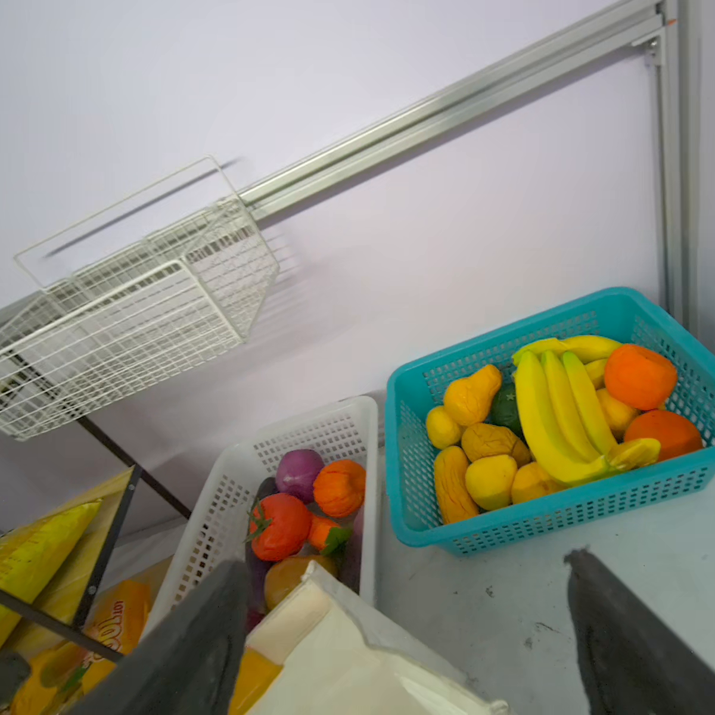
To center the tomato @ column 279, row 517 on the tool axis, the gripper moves 0.144 meters to the left and 0.306 meters down.
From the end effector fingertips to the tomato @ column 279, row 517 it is 0.444 meters.
